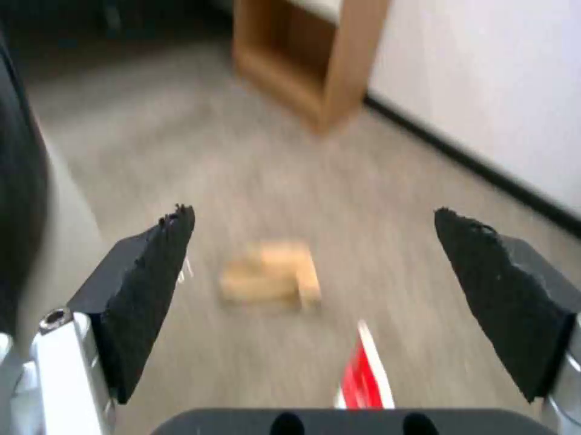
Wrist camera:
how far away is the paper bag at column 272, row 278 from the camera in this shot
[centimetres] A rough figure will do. approx. 55 centimetres
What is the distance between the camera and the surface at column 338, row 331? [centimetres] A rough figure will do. approx. 57 centimetres
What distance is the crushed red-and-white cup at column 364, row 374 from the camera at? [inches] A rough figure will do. approx. 18 inches
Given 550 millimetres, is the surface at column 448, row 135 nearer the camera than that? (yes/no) no
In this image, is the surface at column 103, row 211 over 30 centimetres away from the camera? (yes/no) yes
